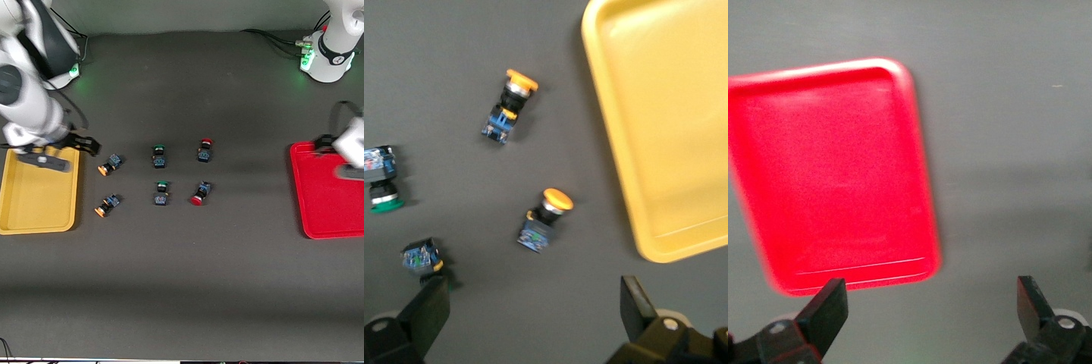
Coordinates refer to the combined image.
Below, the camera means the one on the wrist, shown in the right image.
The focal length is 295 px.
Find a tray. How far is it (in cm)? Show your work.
Position in the image: (923, 190)
Edge pixels: (738, 193), (926, 162)
Size in pixels = sqrt((926 - 738)^2 + (193 - 162)^2) = 191 px
True size: about 27.4 cm
Depth = focal length * true size / size in pixels = 295 * 27.4 / 191 = 42.3 cm
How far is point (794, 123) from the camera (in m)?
0.420
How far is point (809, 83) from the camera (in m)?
0.398
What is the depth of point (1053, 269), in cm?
50.2
